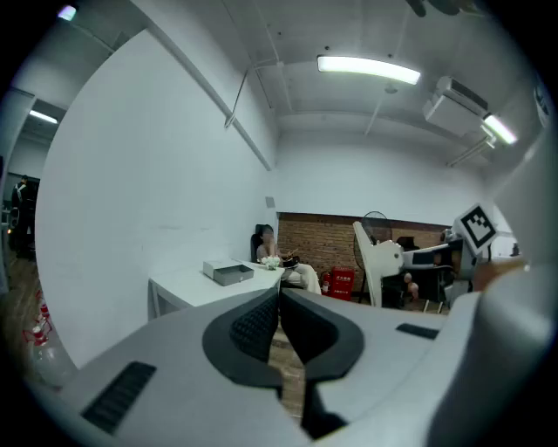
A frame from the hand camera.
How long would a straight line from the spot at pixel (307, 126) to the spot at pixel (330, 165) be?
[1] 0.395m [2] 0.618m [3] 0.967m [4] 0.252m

[3]

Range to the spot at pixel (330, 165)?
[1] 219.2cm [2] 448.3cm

[1]

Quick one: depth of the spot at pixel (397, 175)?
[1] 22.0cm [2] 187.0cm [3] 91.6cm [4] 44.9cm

[2]

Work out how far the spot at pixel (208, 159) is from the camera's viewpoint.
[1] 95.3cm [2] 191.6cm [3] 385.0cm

[1]

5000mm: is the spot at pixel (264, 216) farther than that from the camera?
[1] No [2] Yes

[1]

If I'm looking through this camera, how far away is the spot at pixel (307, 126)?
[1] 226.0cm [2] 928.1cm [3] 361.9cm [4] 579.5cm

[1]

